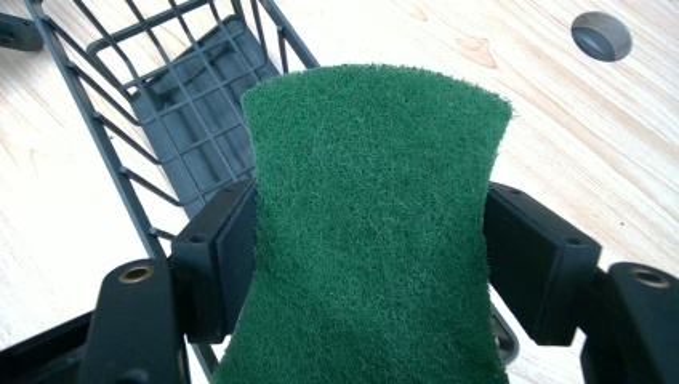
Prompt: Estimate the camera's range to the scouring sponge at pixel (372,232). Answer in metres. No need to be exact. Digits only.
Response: 0.08

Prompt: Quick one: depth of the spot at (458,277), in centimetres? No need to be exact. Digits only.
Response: 8

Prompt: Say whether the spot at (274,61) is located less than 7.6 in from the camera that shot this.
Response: No

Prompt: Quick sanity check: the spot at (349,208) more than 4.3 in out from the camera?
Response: No

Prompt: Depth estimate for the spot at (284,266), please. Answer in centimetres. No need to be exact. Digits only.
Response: 8

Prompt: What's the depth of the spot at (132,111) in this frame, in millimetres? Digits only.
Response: 243

